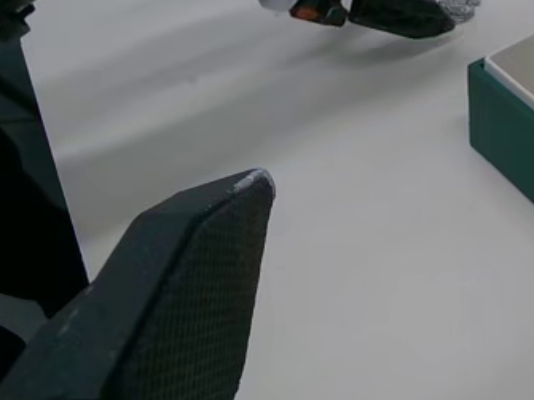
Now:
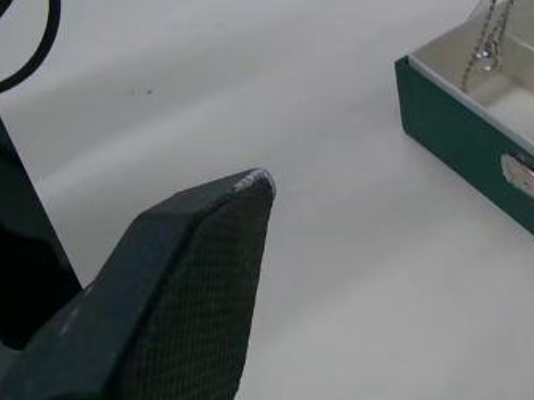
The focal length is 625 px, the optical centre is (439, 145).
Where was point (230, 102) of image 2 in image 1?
[278, 96]
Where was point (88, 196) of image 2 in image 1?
[114, 190]
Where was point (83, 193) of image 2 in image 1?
[110, 186]
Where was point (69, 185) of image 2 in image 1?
[96, 176]
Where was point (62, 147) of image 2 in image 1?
[95, 132]
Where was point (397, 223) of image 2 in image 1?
[456, 255]
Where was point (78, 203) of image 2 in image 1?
[103, 196]
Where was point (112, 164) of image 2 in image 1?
[144, 156]
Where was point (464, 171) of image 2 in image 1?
out of view
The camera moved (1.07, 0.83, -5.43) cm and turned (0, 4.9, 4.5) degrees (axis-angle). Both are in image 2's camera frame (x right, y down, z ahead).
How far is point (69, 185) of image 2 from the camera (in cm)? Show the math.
Match in image 1: (96, 176)
Lens distortion: too large to triangulate
Depth ~ 38.6 cm
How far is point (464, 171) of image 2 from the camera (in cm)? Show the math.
Match in image 1: out of view, so can't triangulate
Depth ~ 36.4 cm
